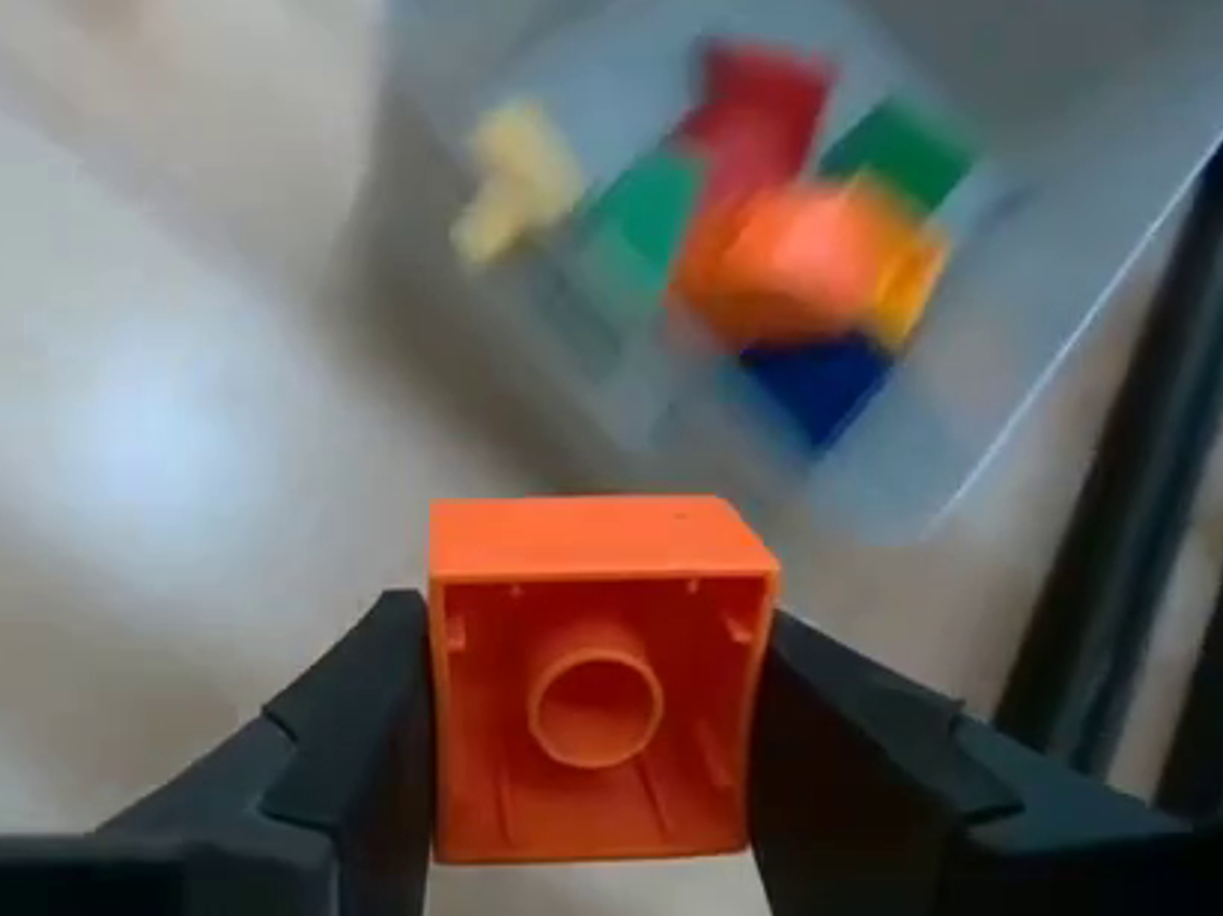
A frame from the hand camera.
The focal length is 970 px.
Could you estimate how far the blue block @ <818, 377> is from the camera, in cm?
About 23 cm.
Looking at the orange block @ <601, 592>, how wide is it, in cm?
Close to 3 cm.
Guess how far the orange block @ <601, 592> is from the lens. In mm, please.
The camera is 85 mm from the orange block @ <601, 592>.
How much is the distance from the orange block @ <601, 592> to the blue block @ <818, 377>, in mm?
Looks like 165 mm.
